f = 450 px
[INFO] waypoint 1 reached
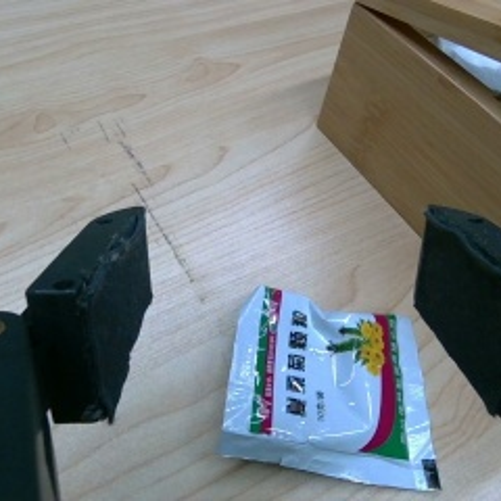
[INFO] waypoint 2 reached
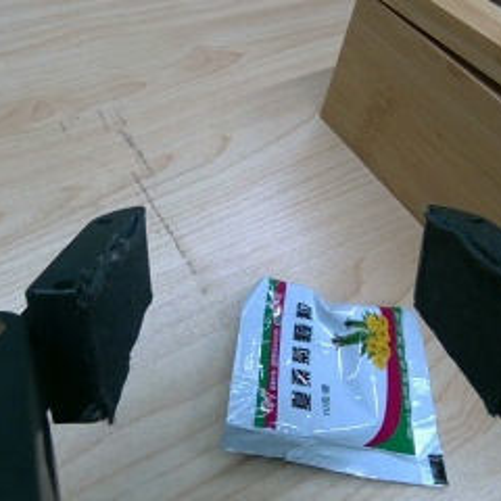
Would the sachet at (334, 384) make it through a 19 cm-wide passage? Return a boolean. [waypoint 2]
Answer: True
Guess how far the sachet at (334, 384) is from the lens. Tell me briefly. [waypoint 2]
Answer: The depth is 16.4 cm.
